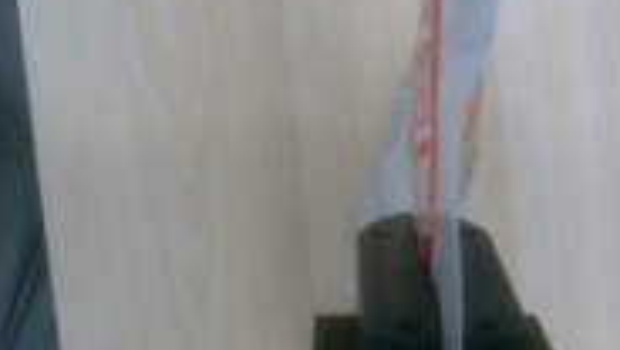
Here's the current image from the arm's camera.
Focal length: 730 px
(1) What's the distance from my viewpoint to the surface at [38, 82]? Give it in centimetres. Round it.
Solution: 31 cm
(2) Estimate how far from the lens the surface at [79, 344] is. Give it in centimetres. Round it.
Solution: 30 cm
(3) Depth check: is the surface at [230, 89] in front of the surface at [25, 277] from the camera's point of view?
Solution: yep
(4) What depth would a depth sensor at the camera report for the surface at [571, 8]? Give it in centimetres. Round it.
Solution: 28 cm
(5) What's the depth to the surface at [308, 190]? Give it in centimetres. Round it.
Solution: 29 cm
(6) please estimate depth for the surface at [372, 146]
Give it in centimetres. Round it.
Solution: 29 cm
